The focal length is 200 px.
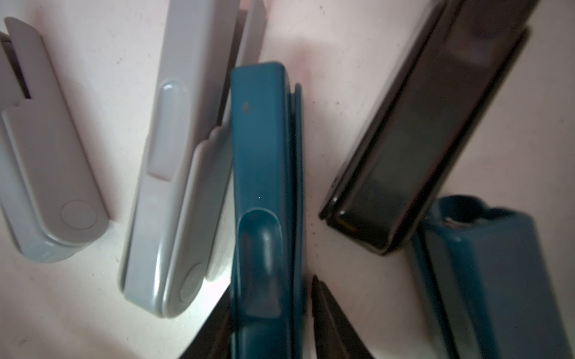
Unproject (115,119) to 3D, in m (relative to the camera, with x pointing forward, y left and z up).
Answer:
(0.122, 0.099, 0.034)

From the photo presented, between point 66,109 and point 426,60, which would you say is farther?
point 66,109

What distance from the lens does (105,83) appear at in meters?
0.123

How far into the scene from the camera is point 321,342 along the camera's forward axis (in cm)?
6.1

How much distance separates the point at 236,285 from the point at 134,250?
4.8 cm

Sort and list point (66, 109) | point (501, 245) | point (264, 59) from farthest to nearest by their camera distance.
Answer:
point (66, 109) > point (264, 59) > point (501, 245)

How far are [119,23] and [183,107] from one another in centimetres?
9.4

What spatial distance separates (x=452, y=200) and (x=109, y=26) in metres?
0.199

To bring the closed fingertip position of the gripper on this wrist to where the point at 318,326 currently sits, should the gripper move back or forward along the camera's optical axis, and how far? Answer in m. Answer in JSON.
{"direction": "back", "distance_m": 0.028}

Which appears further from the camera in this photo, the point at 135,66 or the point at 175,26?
the point at 135,66

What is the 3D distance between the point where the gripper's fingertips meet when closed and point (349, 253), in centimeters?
3.3

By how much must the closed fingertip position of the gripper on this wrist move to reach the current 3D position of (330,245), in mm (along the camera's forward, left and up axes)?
(4, -20, 21)

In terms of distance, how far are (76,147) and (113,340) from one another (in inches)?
4.52

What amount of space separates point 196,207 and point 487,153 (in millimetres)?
125

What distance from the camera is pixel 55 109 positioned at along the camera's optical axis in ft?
0.399

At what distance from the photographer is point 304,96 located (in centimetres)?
9.7

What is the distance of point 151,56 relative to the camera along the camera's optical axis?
11.5 centimetres

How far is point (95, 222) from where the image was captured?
0.117 m

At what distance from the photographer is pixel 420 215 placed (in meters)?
0.063

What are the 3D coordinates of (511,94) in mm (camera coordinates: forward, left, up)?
(81, -93, 32)

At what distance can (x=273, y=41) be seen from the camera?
100 mm

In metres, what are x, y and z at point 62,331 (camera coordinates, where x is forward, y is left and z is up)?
(0.135, 0.146, -0.095)

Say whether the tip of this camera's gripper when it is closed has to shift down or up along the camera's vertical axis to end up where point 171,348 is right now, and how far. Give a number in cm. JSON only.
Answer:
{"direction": "down", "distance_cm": 4.2}

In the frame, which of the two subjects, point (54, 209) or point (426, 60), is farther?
point (54, 209)

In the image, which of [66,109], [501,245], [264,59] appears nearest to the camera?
[501,245]

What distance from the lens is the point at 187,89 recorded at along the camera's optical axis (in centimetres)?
7.7

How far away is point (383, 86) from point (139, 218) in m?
0.118
